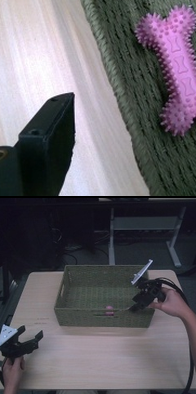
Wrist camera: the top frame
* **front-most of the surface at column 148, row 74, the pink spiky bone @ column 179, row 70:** the pink spiky bone @ column 179, row 70
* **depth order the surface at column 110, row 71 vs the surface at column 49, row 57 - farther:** the surface at column 49, row 57
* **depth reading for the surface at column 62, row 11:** 27cm
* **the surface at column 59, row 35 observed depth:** 27cm
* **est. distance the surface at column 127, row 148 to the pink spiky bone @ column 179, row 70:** 9cm
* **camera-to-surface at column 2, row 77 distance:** 28cm
